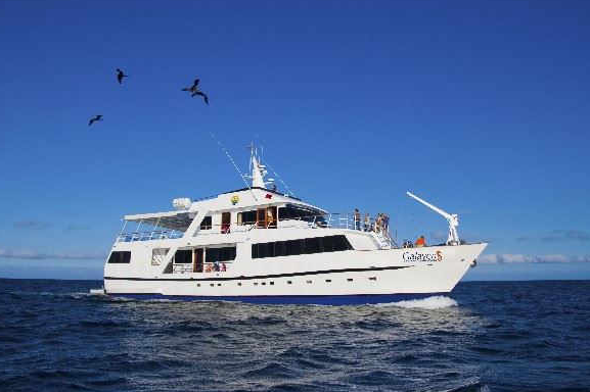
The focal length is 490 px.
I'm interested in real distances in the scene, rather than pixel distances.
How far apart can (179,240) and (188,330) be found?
37.7 ft

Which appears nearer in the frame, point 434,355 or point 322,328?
point 434,355

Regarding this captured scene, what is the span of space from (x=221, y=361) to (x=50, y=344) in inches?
211

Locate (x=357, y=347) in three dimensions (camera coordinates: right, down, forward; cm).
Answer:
(158, 386, 1244)

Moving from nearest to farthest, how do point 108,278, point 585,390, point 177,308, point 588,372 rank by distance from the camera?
point 585,390
point 588,372
point 177,308
point 108,278

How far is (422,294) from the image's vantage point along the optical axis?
2126 centimetres

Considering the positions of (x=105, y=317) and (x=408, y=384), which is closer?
(x=408, y=384)

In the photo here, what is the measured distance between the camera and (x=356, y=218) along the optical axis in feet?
75.0

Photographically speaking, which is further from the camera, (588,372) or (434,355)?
(434,355)

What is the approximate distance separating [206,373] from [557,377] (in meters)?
6.58

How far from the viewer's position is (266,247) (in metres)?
23.9

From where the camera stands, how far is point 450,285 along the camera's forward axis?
2113cm

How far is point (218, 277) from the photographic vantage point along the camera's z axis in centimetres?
2499

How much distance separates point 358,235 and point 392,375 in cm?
1330

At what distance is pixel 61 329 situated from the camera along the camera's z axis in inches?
624

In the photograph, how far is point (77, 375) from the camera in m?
9.20

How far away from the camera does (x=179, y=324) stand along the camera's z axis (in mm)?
17380

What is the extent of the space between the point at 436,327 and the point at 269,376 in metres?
8.76

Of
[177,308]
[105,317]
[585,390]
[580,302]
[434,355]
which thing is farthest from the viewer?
[580,302]

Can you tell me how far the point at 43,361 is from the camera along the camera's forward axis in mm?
10393

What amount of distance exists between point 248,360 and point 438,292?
12734 mm

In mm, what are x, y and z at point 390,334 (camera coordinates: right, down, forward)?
(2844, 4148, 14657)

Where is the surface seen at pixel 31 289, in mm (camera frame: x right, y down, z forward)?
(-29799, 10586, 55361)
